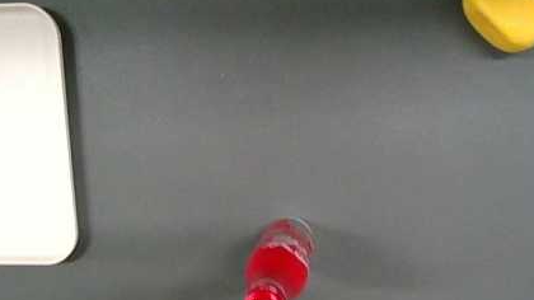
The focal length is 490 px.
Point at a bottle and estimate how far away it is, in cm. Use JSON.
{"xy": [276, 275], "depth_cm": 35.3}
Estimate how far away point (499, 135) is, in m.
0.48
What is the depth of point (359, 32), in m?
0.47
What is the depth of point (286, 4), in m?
0.47
